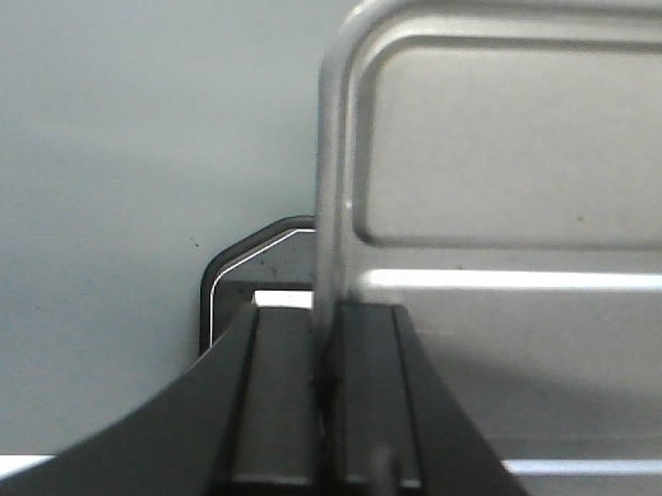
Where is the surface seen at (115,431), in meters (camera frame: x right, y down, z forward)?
(-0.025, 0.022, 0.074)

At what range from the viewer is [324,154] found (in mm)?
122

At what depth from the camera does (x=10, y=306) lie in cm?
93.8

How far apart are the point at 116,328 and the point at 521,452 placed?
35.86 inches

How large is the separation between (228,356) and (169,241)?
0.90 m

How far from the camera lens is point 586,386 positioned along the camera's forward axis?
0.480ft

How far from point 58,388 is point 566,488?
0.96 m

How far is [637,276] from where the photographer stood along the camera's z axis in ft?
0.46

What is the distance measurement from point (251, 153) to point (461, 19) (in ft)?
2.85

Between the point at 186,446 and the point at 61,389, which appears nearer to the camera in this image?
the point at 186,446

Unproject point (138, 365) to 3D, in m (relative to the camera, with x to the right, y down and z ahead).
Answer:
(-0.302, 0.184, 0.980)

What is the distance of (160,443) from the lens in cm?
7.3

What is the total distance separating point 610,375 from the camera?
0.15 m

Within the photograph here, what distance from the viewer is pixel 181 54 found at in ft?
2.96

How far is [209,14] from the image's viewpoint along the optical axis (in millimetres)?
911

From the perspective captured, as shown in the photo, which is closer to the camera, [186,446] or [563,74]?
[186,446]

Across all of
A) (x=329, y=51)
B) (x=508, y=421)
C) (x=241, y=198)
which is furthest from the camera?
(x=241, y=198)

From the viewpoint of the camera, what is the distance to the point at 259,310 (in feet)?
0.39

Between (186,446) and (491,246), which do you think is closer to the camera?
(186,446)

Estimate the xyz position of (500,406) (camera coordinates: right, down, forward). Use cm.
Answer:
(3.8, 3.5, 14.4)

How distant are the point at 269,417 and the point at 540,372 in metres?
0.08

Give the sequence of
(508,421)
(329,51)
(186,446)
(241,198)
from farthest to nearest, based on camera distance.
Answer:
(241,198) > (508,421) > (329,51) > (186,446)

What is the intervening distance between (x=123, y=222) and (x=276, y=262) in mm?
261
